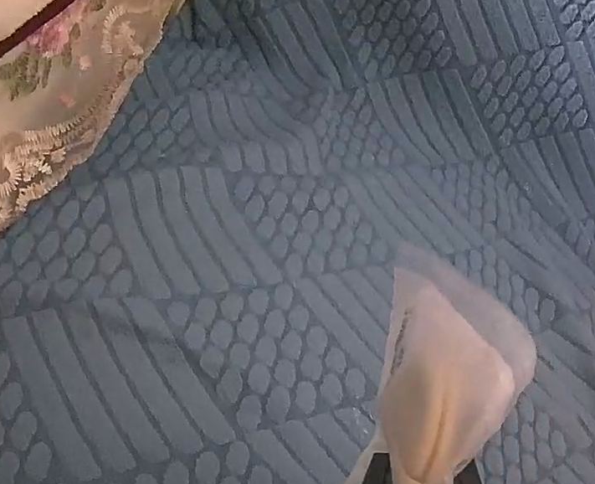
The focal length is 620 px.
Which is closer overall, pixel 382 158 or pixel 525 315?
pixel 525 315

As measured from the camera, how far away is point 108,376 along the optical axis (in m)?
0.20

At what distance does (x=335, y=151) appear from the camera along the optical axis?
12.58 inches

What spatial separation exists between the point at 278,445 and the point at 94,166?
13.7 cm

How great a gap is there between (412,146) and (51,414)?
24.3cm

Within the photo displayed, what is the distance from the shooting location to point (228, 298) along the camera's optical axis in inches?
9.36

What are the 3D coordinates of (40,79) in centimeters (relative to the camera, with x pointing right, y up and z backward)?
(-10.3, 6.5, -22.7)

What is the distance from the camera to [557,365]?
0.27 meters

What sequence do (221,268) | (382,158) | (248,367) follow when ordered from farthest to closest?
(382,158) → (221,268) → (248,367)

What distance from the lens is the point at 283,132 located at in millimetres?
312

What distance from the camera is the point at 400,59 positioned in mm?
350

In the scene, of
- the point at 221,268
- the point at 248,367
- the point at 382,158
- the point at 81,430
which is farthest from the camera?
the point at 382,158

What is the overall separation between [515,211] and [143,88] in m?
0.21

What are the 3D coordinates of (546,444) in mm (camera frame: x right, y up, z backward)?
(104, -84, -239)

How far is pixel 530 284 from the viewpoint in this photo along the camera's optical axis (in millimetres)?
305

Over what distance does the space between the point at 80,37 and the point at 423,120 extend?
202mm

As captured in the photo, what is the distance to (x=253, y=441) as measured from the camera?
0.20 metres

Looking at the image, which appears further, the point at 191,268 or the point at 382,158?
the point at 382,158

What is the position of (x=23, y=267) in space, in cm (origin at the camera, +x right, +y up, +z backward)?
(-10.1, -0.6, -21.5)

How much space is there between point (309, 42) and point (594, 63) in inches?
6.40

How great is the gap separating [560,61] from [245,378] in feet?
0.82

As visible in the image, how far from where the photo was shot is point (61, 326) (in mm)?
205

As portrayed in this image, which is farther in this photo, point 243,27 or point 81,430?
point 243,27
